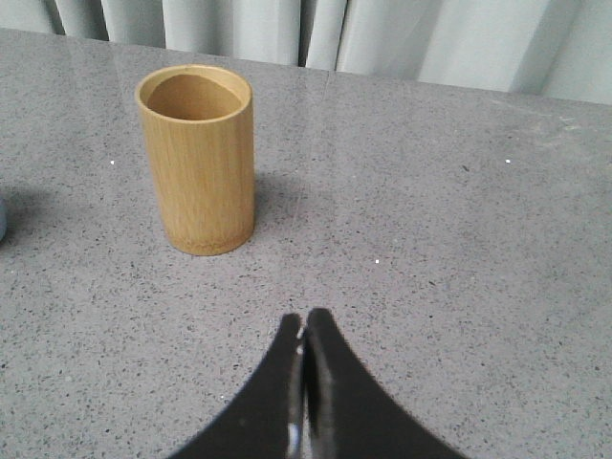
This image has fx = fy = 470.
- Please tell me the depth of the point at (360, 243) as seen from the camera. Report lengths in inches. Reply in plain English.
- From the lens, the point at (360, 243) is about 16.2 in away.
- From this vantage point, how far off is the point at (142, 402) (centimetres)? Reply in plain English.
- The point at (142, 402) sits 29.7 cm from the camera.
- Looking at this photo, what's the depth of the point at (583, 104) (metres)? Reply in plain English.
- The camera is separated from the point at (583, 104) by 0.628 m.
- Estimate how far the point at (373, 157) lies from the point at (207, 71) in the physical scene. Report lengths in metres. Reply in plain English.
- A string stretched from the point at (207, 71) to the point at (373, 157) would measure 0.217 m.
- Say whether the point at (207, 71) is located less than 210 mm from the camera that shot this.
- No
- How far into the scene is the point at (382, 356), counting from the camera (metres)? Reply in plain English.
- Looking through the camera, the point at (382, 356) is about 0.332 m away.
